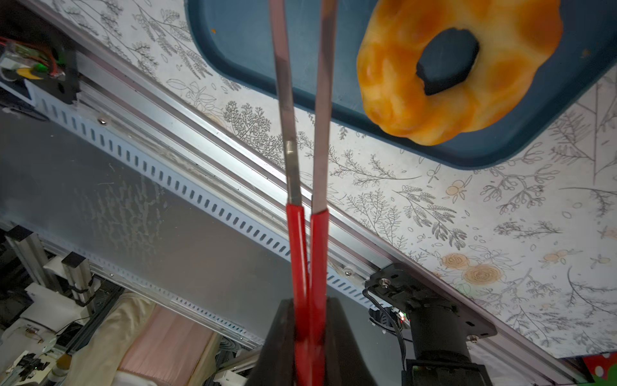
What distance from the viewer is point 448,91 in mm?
151

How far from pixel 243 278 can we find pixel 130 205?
8.40 inches

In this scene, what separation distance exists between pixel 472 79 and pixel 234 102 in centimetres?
19.0

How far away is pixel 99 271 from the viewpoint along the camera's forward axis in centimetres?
53.6

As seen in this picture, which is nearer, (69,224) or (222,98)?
(222,98)

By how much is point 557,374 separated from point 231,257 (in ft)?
1.904

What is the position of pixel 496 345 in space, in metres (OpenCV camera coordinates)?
(0.315, 0.236, 0.352)

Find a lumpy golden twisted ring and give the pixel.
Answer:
(387, 74)

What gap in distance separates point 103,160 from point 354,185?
33.2 centimetres

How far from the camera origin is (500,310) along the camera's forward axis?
0.303 metres

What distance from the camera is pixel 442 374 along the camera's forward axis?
0.711 ft

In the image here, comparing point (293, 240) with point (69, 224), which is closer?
point (293, 240)

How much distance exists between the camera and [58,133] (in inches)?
11.02

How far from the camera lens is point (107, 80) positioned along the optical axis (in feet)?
0.734

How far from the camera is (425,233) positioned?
25.2cm

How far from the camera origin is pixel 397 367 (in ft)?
0.769

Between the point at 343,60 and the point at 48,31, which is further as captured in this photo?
the point at 48,31

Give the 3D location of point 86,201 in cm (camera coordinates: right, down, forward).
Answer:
(-36.5, 1.6, 36.1)
